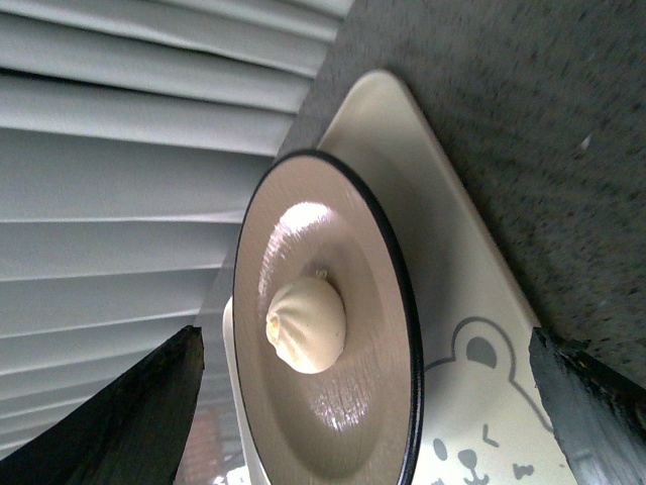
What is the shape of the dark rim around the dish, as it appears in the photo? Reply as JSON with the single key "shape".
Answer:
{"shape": "oval"}
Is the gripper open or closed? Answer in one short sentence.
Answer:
The gripper is open.
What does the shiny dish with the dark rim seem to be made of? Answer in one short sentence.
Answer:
It seems to be made of glazed ceramic.
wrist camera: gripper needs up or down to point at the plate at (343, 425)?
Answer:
down
